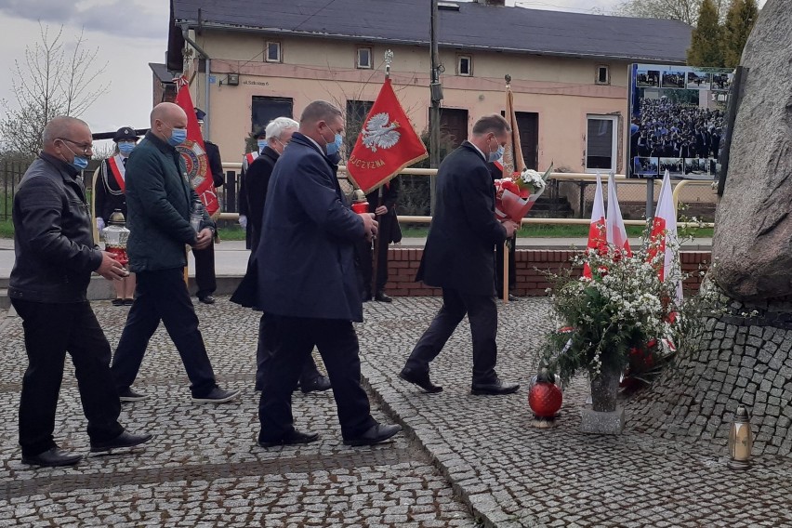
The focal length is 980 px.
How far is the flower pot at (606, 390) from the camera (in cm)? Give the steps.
Endpoints: (608, 364), (601, 412)
True size ≈ 26.2 cm
Size in pixels = sqrt((608 - 601)^2 + (412 - 364)^2) = 49 px
Distance from the camera = focal length * true size / size in pixels = 980 * 26.2 / 49 = 524.0 cm
